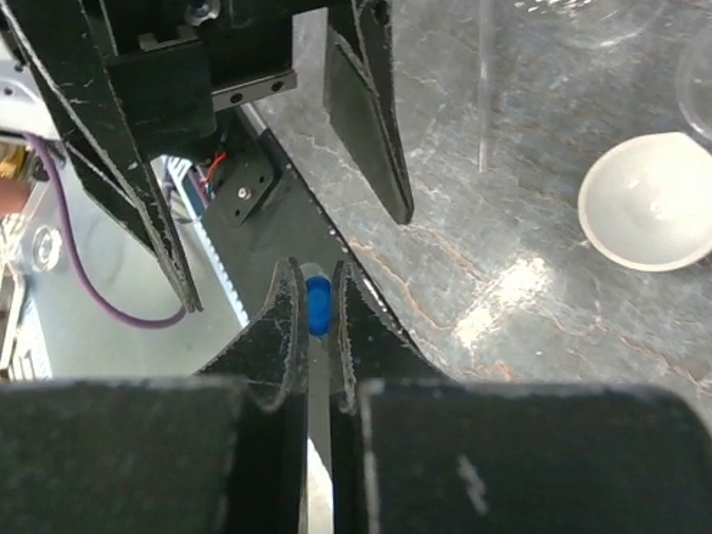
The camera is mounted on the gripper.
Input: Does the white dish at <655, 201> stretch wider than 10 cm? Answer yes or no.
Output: no
